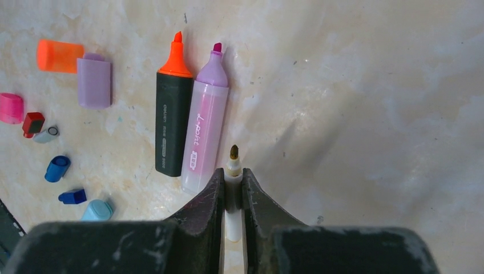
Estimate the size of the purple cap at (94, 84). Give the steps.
True size ≈ 4.6 cm
Opposite edges: (94, 53), (94, 108)
Apparent size = 108 − 53 = 55 px
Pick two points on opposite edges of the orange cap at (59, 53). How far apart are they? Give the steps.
True size ≈ 2.5 cm
Opposite edges: (57, 71), (61, 42)
Apparent size = √((61 − 57)² + (71 − 42)²) = 29 px
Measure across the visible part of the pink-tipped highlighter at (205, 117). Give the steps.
True size ≈ 2.2 cm
Opposite edges: (189, 115), (222, 121)
Apparent size = √((222 − 189)² + (121 − 115)²) = 34 px
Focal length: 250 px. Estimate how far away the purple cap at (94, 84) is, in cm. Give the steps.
Distance = focal length × true size / apparent size = 250 × 4.6 / 55 = 20.9 cm
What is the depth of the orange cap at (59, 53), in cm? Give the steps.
Distance = focal length × true size / apparent size = 250 × 2.5 / 29 = 21.6 cm
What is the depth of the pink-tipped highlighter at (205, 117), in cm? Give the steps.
Distance = focal length × true size / apparent size = 250 × 2.2 / 34 = 16.2 cm
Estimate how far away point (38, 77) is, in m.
0.262
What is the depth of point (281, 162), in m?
0.153
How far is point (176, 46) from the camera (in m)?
0.161
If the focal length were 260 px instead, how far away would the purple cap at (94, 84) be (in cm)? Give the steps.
Distance = focal length × true size / apparent size = 260 × 4.6 / 55 = 21.7 cm
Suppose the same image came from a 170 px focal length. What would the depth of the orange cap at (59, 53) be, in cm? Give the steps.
Distance = focal length × true size / apparent size = 170 × 2.5 / 29 = 14.7 cm
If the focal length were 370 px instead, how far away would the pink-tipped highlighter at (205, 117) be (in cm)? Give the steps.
Distance = focal length × true size / apparent size = 370 × 2.2 / 34 = 23.9 cm
